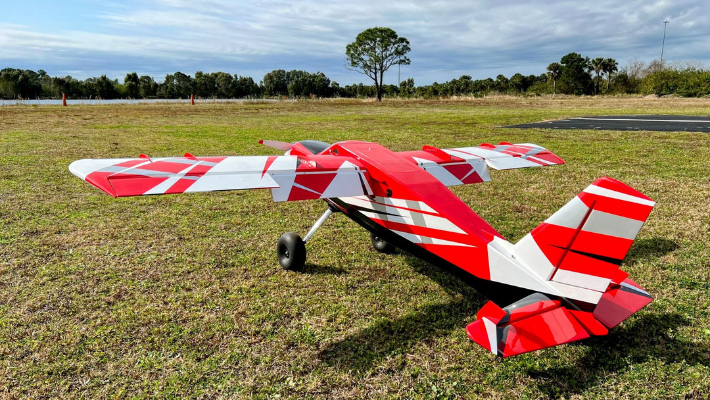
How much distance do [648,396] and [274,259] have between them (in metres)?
4.50

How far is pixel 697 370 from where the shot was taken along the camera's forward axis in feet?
11.4

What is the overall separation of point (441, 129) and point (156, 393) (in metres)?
19.4

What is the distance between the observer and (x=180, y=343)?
13.0 feet

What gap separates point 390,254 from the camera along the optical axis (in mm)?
6160

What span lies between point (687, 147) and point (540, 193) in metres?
8.84

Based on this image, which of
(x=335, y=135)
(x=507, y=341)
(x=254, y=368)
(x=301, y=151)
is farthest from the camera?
(x=335, y=135)

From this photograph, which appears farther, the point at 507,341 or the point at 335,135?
the point at 335,135

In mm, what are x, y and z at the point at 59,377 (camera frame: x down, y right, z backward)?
(1534, -2558, -3479)

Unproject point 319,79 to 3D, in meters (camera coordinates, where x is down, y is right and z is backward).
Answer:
(-23.44, -6.87, -78.50)

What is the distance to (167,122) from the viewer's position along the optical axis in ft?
84.5

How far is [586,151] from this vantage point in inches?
544

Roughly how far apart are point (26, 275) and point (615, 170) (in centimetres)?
1289

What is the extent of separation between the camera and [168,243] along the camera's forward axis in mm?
6406

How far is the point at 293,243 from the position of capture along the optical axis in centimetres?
539

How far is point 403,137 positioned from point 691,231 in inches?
500

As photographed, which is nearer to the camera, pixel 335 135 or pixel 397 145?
pixel 397 145

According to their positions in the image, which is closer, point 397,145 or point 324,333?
point 324,333

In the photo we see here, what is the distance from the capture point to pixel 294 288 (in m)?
5.08

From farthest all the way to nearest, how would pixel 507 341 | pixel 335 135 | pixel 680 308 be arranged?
pixel 335 135
pixel 680 308
pixel 507 341

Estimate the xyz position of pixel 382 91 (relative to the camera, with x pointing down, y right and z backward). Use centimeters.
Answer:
(-1914, 495, -7112)

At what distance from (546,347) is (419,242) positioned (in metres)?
1.74

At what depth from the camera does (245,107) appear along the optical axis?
135 feet
